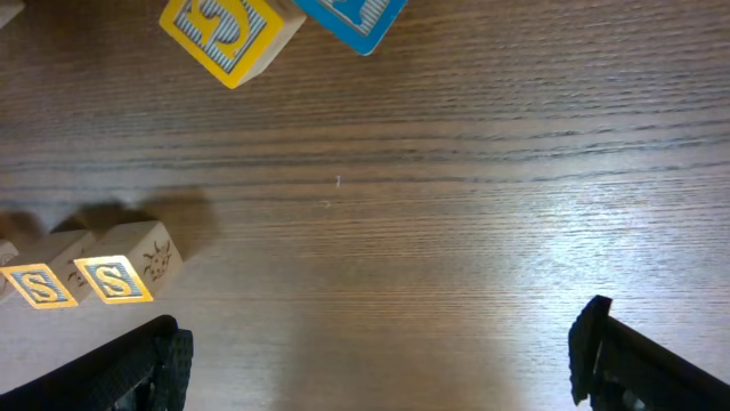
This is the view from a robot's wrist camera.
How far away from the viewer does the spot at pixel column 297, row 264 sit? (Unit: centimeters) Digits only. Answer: 20.6
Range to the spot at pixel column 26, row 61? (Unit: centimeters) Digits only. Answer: 16.4
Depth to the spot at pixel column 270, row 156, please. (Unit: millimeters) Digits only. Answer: 175
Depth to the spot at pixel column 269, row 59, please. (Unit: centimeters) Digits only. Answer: 14.3
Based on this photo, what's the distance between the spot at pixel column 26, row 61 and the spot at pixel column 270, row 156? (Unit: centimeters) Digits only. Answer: 11.6
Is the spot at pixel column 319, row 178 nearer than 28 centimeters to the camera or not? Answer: yes
